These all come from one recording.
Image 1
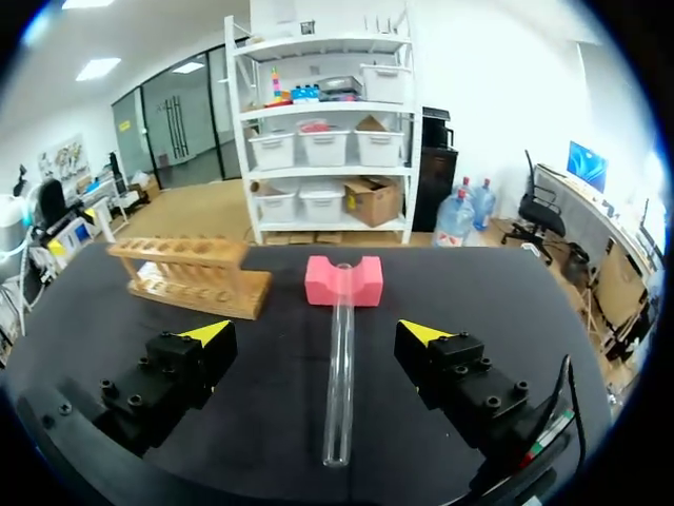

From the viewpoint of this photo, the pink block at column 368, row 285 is 22.3 centimetres away.
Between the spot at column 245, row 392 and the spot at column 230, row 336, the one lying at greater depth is the spot at column 245, row 392.
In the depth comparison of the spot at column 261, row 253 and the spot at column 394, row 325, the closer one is the spot at column 394, row 325.
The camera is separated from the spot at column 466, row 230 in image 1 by 130.3 centimetres.
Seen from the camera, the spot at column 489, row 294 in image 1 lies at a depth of 23.1 centimetres.
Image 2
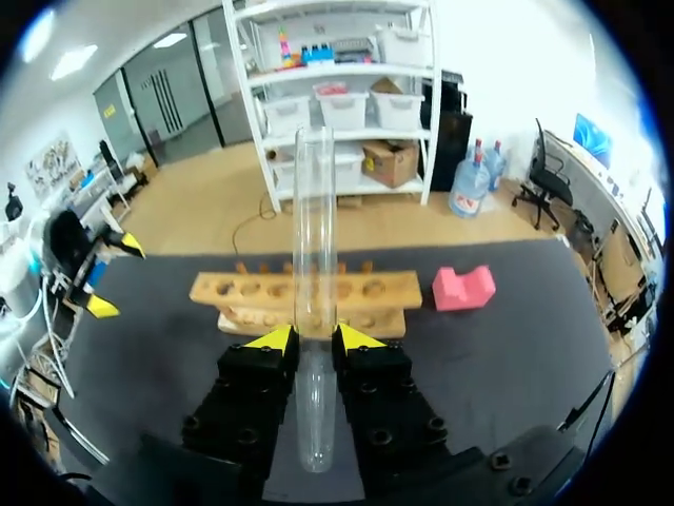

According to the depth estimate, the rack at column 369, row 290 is 20.0 centimetres from the camera.
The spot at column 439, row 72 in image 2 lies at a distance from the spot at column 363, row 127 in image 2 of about 61.3 centimetres.
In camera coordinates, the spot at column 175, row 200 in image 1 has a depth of 281.5 centimetres.
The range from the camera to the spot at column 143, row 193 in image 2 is 249.1 centimetres.
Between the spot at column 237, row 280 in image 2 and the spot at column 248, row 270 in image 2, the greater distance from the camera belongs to the spot at column 248, row 270 in image 2.
